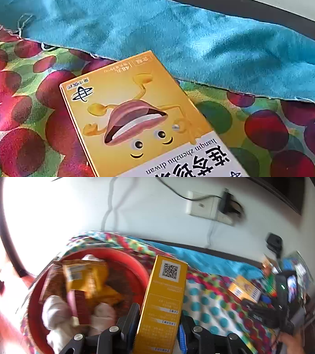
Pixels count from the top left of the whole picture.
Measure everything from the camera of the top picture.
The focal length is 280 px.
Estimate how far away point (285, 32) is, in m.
0.196
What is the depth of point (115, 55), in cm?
18.5
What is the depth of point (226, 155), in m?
0.105
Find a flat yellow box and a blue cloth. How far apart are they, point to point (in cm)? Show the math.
Flat yellow box: at (154, 153), depth ≈ 10.6 cm
Blue cloth: at (172, 26), depth ≈ 20.9 cm
Gap across the image ≈ 8.4 cm
Depth gap = 20.9 - 10.6 = 10.3 cm
Total distance = sqrt(gap across the image^2 + depth gap^2) = sqrt(8.4^2 + 10.3^2) = 13.3 cm
